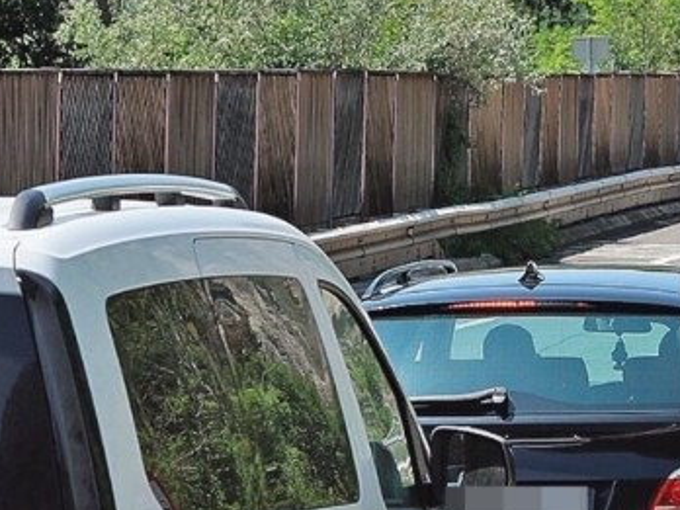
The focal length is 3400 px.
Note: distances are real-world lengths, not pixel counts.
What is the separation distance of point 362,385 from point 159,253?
1.30 metres

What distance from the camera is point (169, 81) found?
31.1 m

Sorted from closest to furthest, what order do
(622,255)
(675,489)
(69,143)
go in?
(675,489) → (69,143) → (622,255)

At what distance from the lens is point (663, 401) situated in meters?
10.2

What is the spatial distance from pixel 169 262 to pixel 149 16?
38.9 m

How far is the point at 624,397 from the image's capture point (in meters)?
10.2

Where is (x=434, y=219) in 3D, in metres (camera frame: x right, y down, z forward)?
(0.94, -0.35, 33.96)

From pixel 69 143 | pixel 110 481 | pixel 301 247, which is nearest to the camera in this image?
pixel 110 481

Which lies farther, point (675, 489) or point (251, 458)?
point (675, 489)

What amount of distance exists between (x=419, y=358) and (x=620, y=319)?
2.25ft

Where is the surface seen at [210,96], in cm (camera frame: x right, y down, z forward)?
(-121, -148, 3200)

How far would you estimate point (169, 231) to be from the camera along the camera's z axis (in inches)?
231

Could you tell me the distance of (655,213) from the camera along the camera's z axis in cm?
4846

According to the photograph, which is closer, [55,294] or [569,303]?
[55,294]

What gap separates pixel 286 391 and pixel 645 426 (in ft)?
13.2

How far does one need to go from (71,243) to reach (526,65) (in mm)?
39761

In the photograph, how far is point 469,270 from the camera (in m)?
12.1

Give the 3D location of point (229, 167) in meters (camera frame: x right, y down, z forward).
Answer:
(-1.04, -0.83, 32.47)

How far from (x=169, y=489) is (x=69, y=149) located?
79.3 ft

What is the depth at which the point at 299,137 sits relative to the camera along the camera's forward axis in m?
34.2

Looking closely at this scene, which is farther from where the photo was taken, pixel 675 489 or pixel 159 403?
pixel 675 489

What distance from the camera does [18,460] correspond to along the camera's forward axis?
5157mm

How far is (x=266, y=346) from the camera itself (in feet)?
20.2
